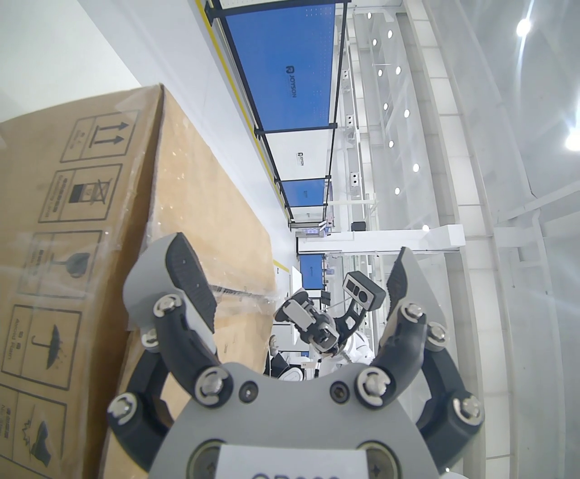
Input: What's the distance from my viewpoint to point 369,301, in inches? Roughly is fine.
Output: About 13 in.
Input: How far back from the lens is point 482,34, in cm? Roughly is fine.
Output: 449 cm.
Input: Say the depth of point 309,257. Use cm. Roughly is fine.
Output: I'd say 746 cm.
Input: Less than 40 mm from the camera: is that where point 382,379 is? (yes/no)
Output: No.
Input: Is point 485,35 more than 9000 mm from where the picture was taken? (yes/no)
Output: No.
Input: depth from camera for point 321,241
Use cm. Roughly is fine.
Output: Roughly 696 cm.
